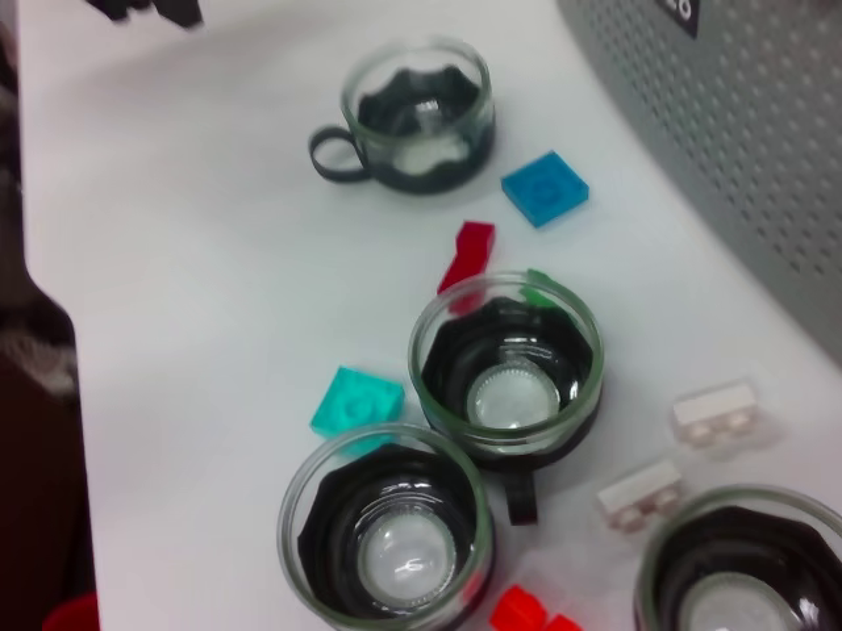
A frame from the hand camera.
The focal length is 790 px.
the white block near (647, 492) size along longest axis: 3.2 cm
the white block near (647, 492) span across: 1.6 cm
